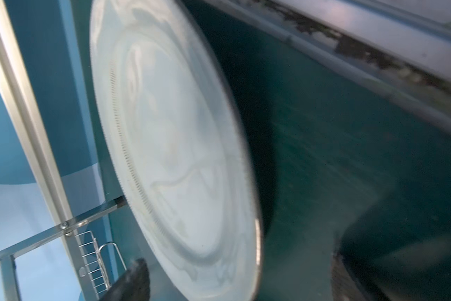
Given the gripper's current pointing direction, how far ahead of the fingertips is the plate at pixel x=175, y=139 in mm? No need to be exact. 76
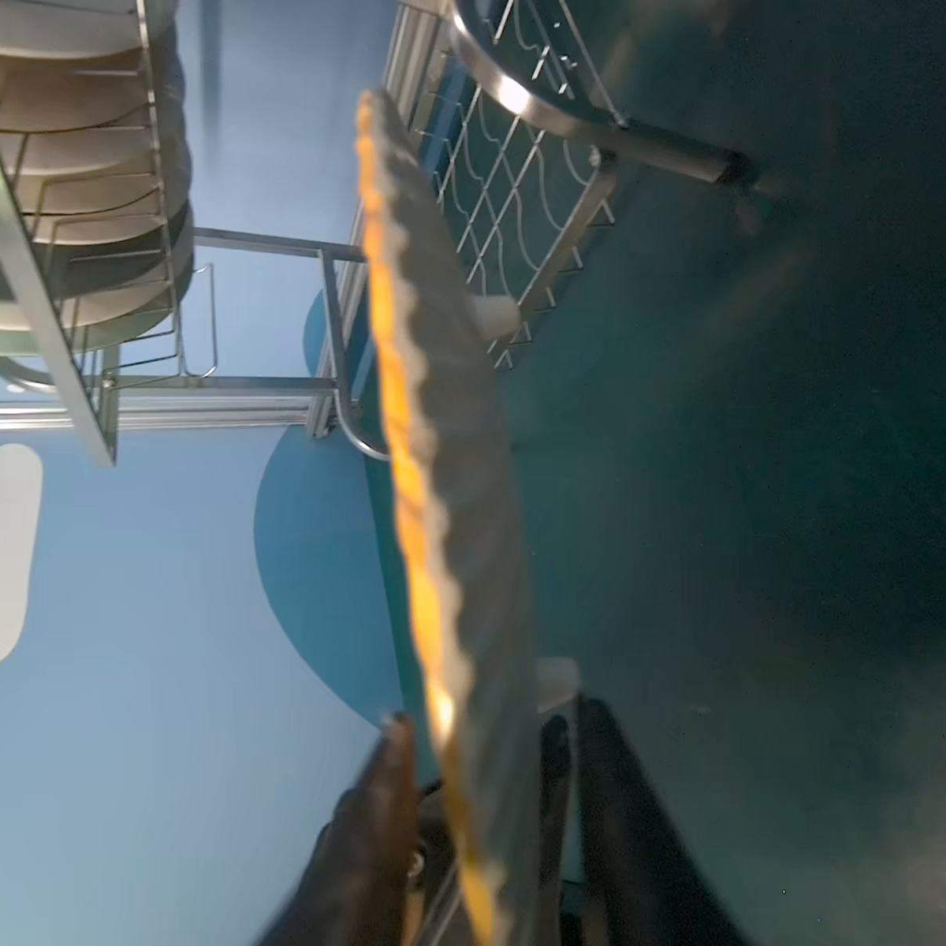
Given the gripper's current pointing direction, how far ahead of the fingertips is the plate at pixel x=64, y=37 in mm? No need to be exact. 180
